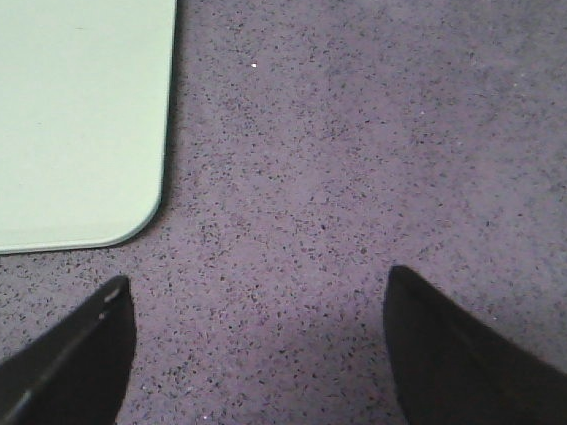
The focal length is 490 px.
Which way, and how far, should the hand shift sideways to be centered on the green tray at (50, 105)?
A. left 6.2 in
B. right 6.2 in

A. left 6.2 in

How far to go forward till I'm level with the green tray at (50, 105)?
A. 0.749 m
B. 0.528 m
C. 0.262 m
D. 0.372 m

C. 0.262 m

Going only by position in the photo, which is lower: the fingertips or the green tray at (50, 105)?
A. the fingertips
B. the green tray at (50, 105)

A. the fingertips

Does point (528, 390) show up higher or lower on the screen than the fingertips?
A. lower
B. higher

A. lower

